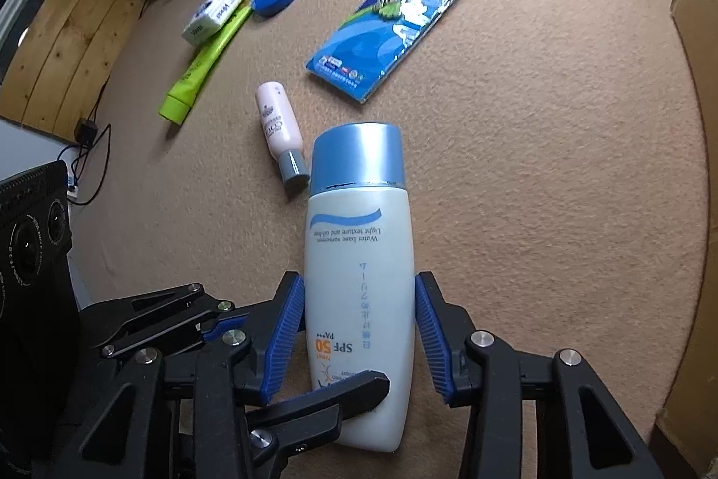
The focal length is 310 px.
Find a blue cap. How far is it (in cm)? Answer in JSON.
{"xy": [356, 155], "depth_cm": 12.0}
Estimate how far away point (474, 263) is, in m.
0.129
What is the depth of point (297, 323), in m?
0.107
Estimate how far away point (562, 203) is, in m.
0.116
